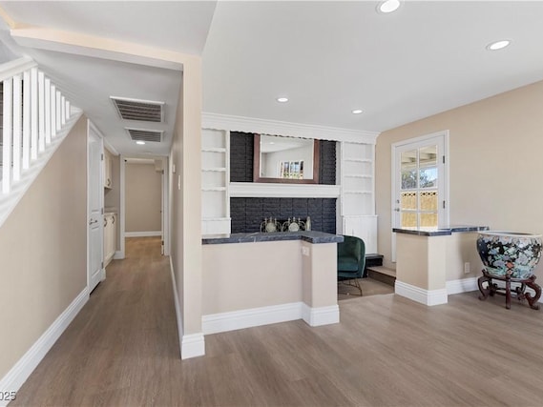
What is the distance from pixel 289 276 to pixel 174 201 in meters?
1.79

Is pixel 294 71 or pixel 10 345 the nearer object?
pixel 10 345

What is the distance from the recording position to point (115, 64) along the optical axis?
2008mm

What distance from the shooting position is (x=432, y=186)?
4077 mm

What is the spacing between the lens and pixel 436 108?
374 cm

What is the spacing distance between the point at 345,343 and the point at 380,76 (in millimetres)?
2473

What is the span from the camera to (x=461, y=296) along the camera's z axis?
130 inches

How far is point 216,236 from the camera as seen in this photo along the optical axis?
2.43 m

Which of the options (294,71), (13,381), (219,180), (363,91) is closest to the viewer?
(13,381)

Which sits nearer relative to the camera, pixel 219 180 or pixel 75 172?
pixel 75 172

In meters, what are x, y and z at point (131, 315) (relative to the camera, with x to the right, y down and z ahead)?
(-1.40, 1.11, 2.76)

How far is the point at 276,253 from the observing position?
8.47 feet

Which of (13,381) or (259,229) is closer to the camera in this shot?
(13,381)

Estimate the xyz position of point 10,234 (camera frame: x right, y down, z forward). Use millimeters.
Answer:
(-1561, 189, 1648)

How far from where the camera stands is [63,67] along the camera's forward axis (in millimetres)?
2044

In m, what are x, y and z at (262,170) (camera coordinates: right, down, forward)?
(-0.14, -0.52, 4.35)

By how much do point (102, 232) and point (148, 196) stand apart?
4942 millimetres

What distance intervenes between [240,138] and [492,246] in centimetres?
340

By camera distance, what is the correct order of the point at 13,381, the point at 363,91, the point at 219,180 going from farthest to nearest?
the point at 219,180 > the point at 363,91 > the point at 13,381

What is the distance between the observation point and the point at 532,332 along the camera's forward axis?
2.38m

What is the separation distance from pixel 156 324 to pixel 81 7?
2408mm

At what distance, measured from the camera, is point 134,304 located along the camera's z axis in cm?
306

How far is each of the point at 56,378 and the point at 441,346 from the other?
2688mm
